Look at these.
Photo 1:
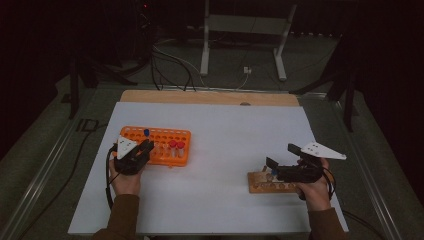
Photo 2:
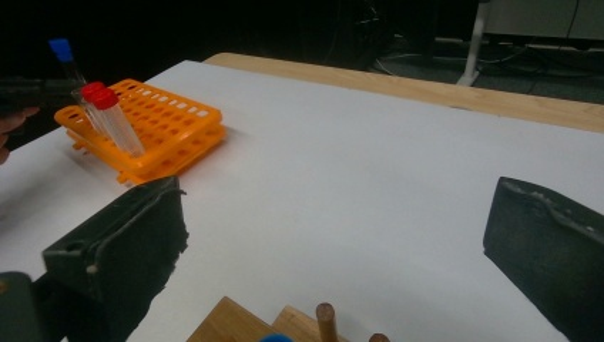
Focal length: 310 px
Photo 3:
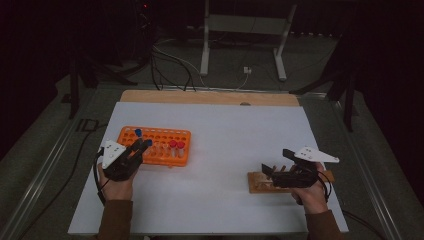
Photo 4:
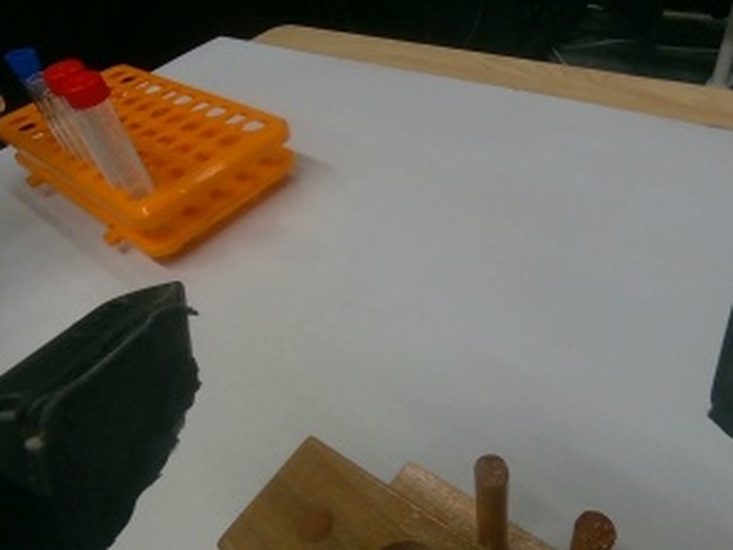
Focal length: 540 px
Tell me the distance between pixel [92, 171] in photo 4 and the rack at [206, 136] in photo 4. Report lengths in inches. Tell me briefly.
approx 3.0 inches
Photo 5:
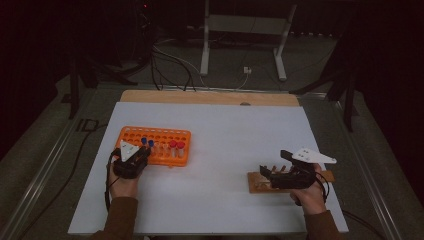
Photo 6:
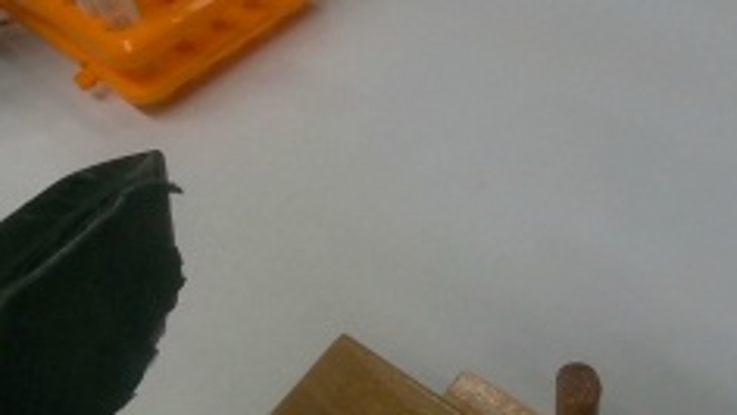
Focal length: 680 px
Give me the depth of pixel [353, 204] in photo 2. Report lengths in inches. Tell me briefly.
Maybe 11.6 inches.
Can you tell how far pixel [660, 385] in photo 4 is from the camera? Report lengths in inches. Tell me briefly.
9.0 inches or so.
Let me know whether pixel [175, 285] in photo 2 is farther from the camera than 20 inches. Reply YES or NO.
NO
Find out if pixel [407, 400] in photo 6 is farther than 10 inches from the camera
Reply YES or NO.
NO
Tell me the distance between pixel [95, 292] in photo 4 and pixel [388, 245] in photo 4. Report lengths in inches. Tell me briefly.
7.4 inches or so.
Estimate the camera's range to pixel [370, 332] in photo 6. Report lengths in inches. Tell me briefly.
Somewhere near 9.6 inches.
